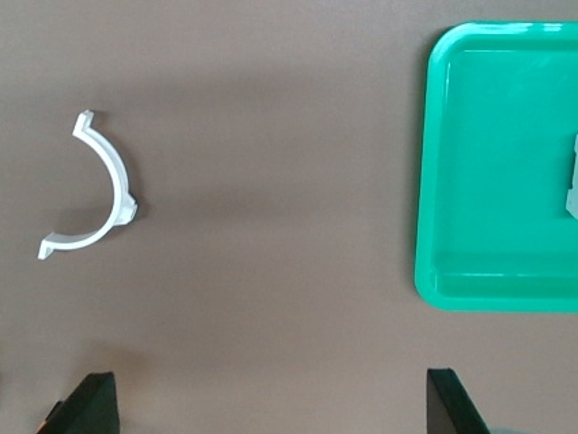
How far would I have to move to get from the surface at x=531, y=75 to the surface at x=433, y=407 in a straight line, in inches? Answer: 15.6 in.
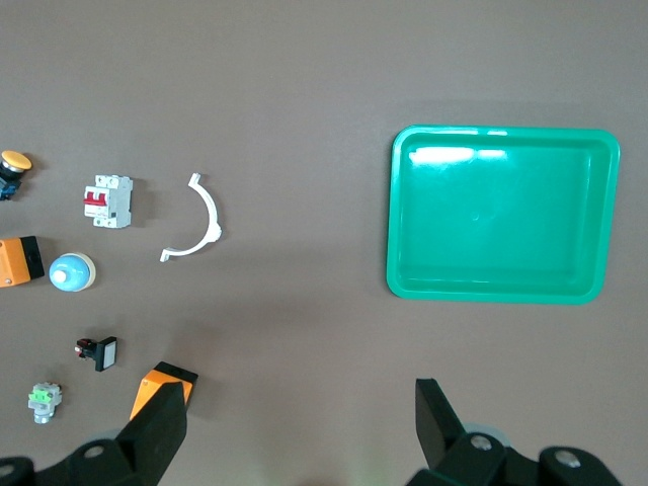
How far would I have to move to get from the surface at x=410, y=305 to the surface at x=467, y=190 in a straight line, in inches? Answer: 8.0 in.
